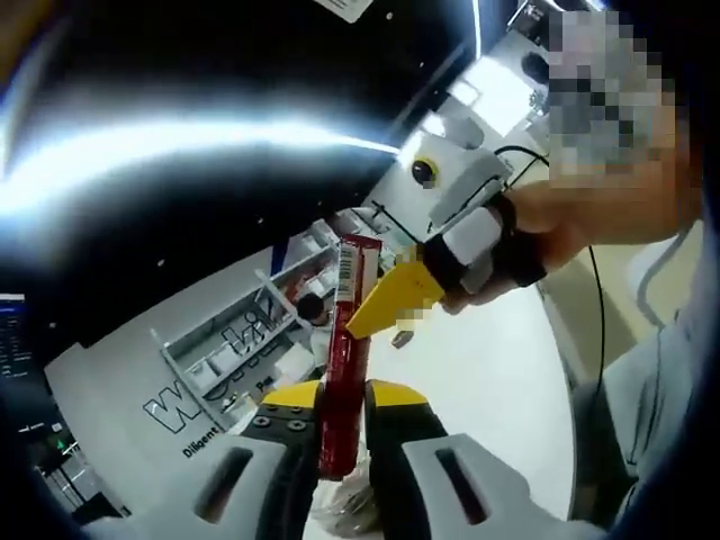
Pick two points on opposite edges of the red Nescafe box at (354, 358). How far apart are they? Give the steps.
Physical size: about 2.0 cm
Endpoints: (330, 356), (367, 360)
Apparent size = sqrt((367 - 330)^2 + (360 - 356)^2) = 37 px
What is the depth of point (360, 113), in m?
3.208
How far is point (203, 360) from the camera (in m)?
1.832
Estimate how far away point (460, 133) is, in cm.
16.6
